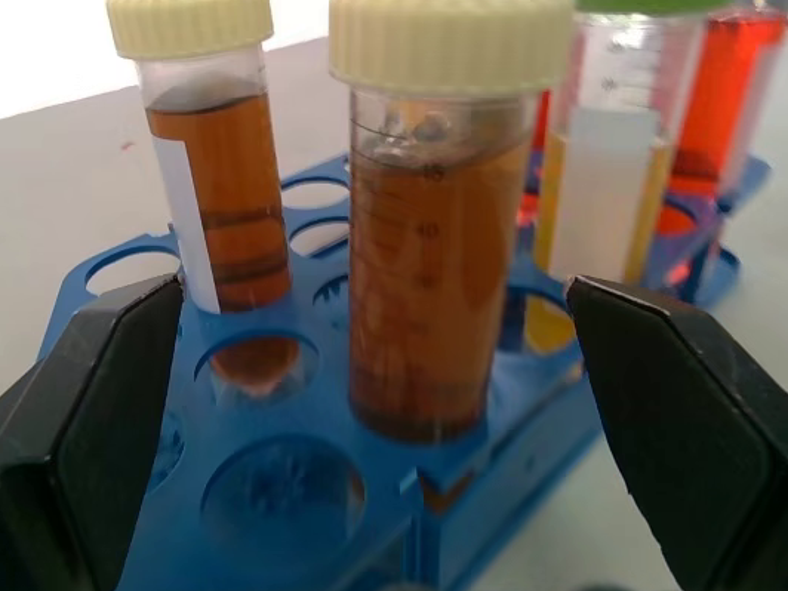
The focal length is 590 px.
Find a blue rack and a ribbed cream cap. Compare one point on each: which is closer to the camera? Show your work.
Blue rack: pixel (376, 522), depth ≈ 10.8 cm
Ribbed cream cap: pixel (436, 37), depth ≈ 8.1 cm
Compare the depths: 8.1 < 10.8
Closer: ribbed cream cap
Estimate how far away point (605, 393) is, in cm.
8.9
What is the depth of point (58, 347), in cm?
7.1
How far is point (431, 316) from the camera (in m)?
0.106
